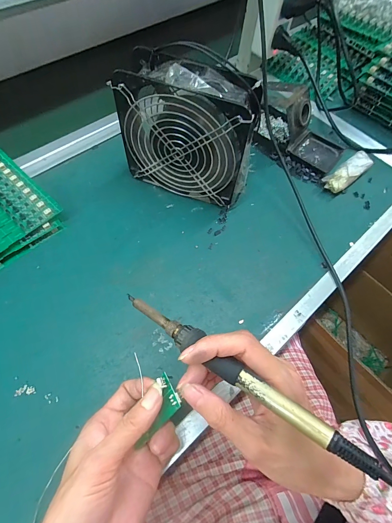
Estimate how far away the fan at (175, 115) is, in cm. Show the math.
Edges: (187, 42), (187, 197)
Real span ≈ 18.8 cm
Span in pixels = 197 - 42 = 155 px
Focal length ≈ 280 px
Depth = focal length · real span / span in pixels = 280 · 18.8 / 155 = 34.0 cm
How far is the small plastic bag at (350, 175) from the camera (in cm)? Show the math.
Edges: (325, 188), (368, 155)
Real span ≈ 8.2 cm
Span in pixels = √((368 - 325)² + (188 - 155)²) = 54 px
Depth = focal length · real span / span in pixels = 280 · 8.2 / 54 = 42.5 cm
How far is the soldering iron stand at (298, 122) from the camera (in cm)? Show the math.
Edges: (271, 80), (326, 175)
Real span ≈ 16.4 cm
Span in pixels = √((326 - 271)² + (175 - 80)²) = 110 px
Depth = focal length · real span / span in pixels = 280 · 16.4 / 110 = 41.7 cm
